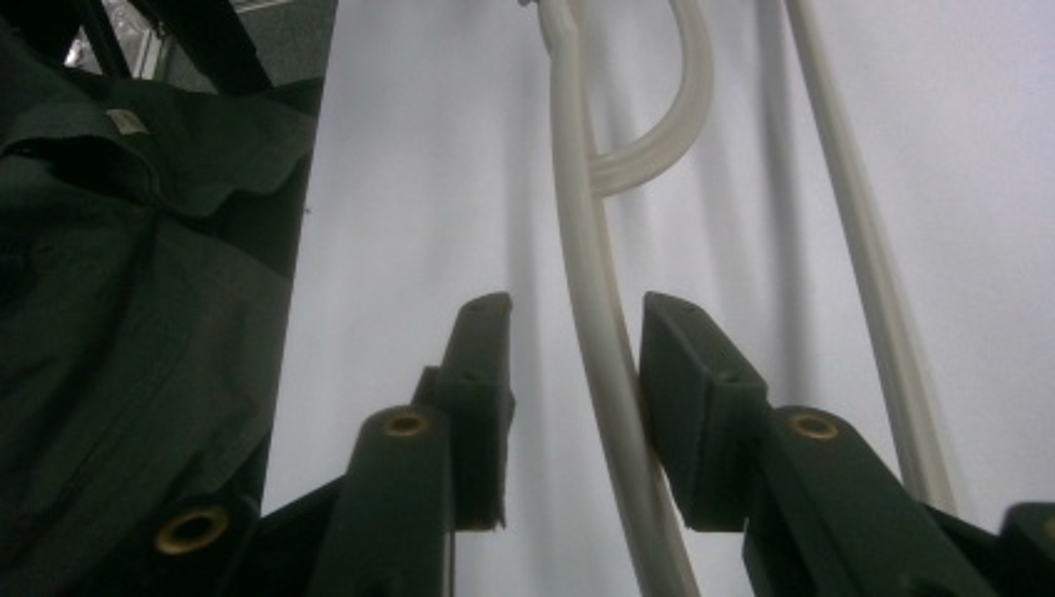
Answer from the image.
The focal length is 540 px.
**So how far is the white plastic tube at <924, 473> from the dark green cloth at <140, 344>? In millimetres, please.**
375 mm.

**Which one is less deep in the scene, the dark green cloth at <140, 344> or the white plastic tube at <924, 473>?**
The white plastic tube.

